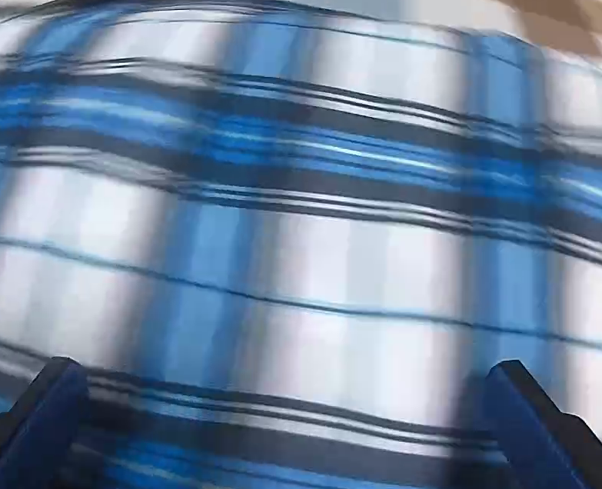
1. Kindly provide the distance between the point at (44, 228) and the point at (18, 34). [m]
0.089 m
2. Compute the depth of the point at (44, 228) in camera coordinates. [m]
0.115 m
3. Is the point at (424, 49) less than 0.3 m from the camera?
yes
